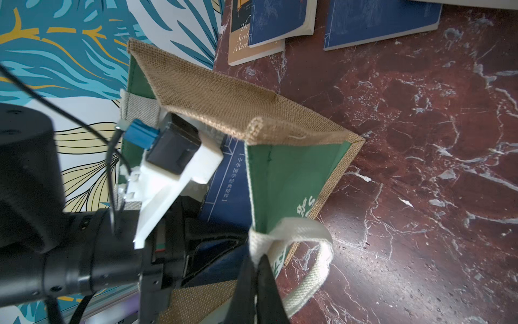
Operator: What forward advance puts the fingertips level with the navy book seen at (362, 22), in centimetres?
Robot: 23.9
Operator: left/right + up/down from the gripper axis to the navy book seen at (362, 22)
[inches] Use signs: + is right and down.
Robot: 5.7, -5.3
